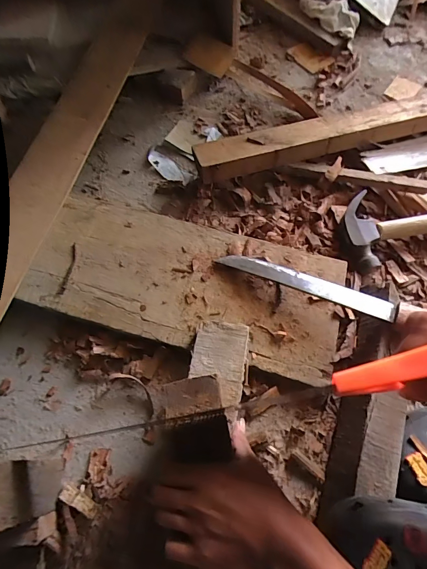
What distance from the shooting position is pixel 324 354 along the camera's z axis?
469 millimetres

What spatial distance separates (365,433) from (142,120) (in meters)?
0.645

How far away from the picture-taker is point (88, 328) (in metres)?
0.496

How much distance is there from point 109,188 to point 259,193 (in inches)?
10.48

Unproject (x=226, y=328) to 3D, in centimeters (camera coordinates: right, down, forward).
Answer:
(1.6, 5.4, 43.9)

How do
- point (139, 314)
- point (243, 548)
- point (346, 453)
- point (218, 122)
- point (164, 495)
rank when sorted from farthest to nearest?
1. point (218, 122)
2. point (139, 314)
3. point (346, 453)
4. point (164, 495)
5. point (243, 548)

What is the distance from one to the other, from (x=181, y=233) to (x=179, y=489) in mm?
342

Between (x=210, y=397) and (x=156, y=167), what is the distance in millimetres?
444

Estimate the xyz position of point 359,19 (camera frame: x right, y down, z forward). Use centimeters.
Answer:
(31.9, -58.1, 77.9)

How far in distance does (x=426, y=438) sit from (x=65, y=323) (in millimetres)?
484

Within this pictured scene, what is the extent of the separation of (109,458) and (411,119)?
2.352ft

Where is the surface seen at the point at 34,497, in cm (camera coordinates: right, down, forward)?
(-18.3, 21.8, 36.4)

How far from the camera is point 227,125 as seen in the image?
2.241 feet

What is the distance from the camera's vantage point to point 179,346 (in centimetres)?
47.6

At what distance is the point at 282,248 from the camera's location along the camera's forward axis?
1.730 feet

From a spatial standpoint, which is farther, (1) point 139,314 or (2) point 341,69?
(2) point 341,69

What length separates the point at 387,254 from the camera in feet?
1.815

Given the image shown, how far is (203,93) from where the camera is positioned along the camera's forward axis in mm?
726

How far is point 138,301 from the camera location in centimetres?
49.9

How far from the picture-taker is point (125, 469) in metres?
0.438

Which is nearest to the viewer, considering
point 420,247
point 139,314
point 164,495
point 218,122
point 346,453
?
point 164,495

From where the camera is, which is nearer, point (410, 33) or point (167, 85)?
point (167, 85)
